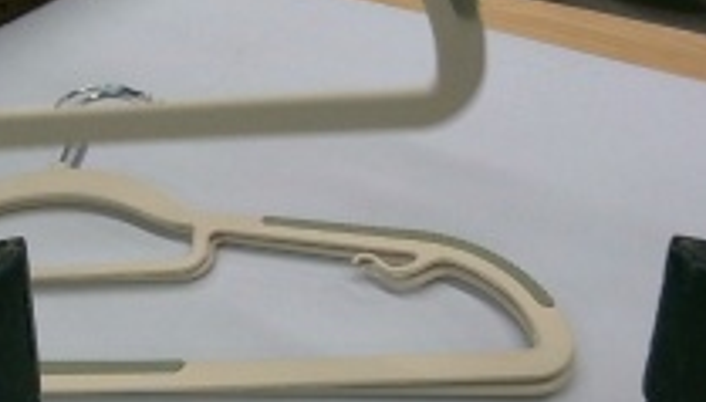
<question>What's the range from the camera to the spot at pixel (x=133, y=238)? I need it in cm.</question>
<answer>By my estimate, the spot at pixel (x=133, y=238) is 31.5 cm from the camera.</answer>
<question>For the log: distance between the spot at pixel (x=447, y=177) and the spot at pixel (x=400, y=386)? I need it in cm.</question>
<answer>The estimated distance from the spot at pixel (x=400, y=386) to the spot at pixel (x=447, y=177) is 12.2 cm.</answer>
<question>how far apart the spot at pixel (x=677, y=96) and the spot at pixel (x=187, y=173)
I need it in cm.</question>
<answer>A straight line from the spot at pixel (x=677, y=96) to the spot at pixel (x=187, y=173) would be 25.1 cm long.</answer>
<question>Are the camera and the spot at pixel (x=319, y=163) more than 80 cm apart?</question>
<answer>No</answer>
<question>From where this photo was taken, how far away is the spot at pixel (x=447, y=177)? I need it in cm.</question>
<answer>By my estimate, the spot at pixel (x=447, y=177) is 34.5 cm from the camera.</answer>
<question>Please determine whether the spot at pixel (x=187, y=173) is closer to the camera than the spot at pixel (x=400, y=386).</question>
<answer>No</answer>
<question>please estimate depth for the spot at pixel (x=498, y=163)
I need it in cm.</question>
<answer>The range from the camera to the spot at pixel (x=498, y=163) is 35.2 cm.</answer>
